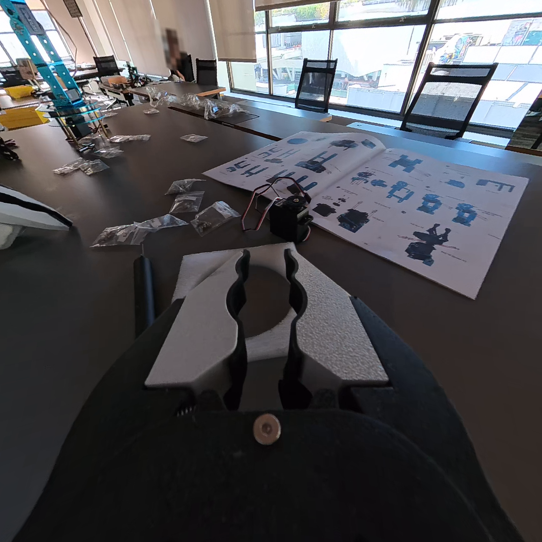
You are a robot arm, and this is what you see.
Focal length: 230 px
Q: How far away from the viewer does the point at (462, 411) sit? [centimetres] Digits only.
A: 14.1
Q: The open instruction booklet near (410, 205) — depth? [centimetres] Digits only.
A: 29.9
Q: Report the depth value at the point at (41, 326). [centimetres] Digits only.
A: 20.0
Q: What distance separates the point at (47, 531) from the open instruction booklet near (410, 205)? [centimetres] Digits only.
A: 36.7
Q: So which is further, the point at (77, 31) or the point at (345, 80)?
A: point at (77, 31)
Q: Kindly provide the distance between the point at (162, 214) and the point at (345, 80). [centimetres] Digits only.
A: 406.0
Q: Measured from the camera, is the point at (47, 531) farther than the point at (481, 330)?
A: no
